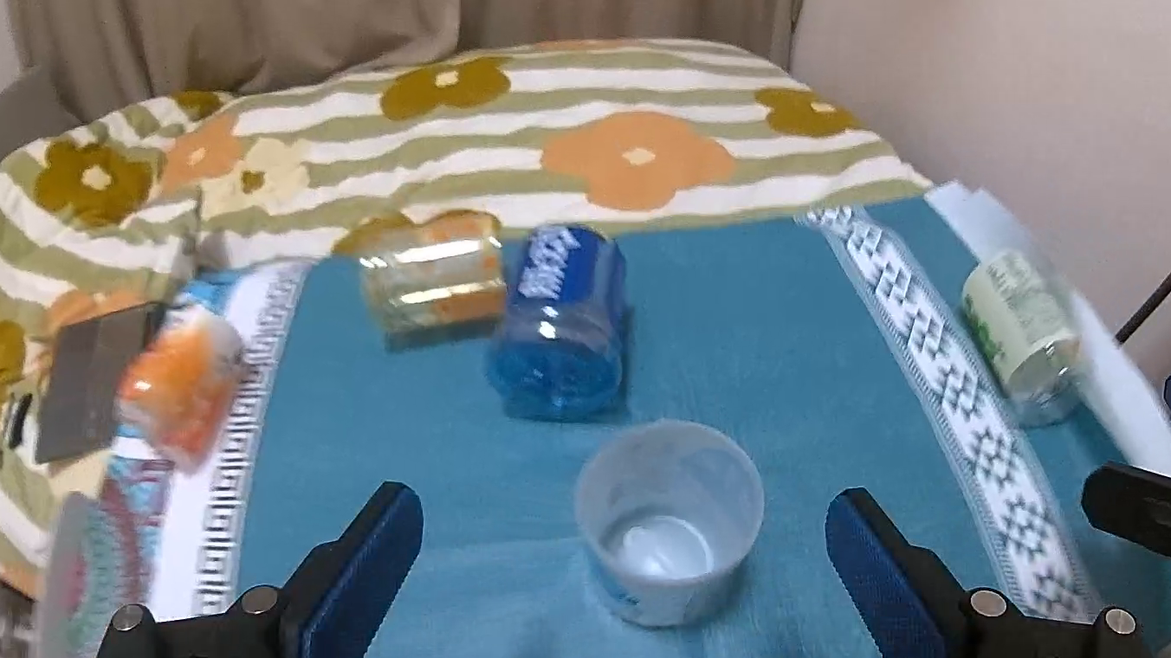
If you kept only the pixel columns with index below width / 2, would the orange packet @ (185,385) still be visible?
yes
With y measured downward from the top of the image, whose center has the lower y number, the blue jar or the translucent white cup?
the blue jar
Would moving the gripper rightward in the image take it from the blue jar toward the orange packet @ (185,385)?
no
